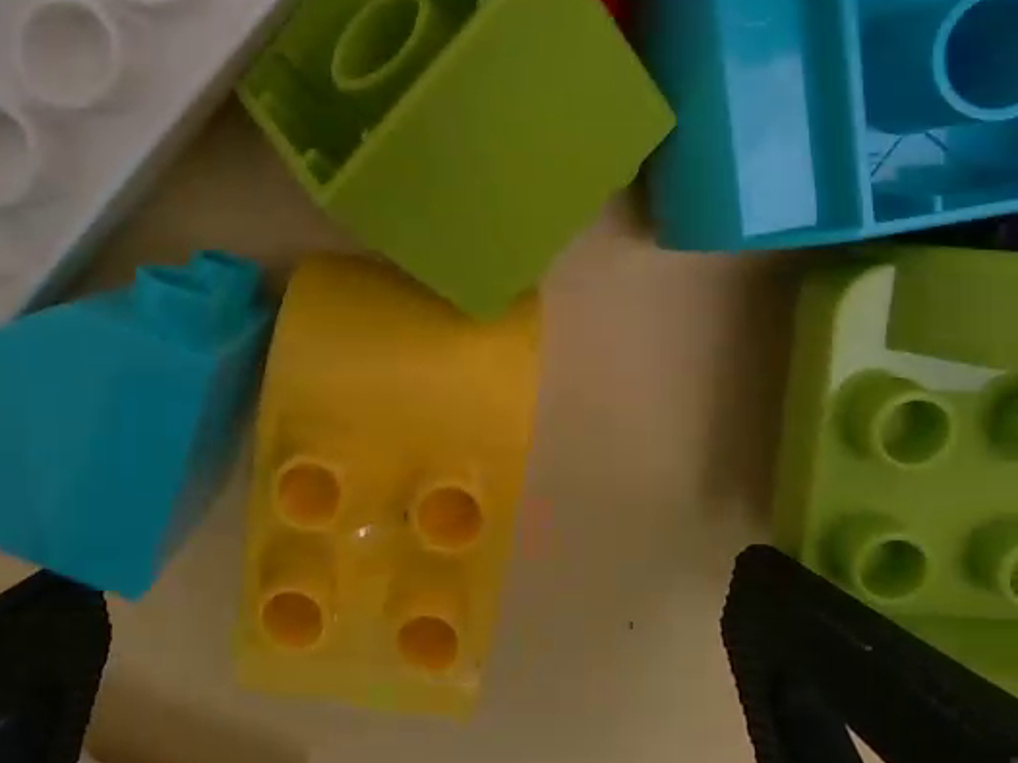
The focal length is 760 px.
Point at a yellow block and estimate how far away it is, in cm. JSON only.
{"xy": [386, 467], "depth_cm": 8.8}
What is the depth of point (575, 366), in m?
0.105
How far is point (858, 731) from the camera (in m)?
0.068
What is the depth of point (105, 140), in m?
0.090
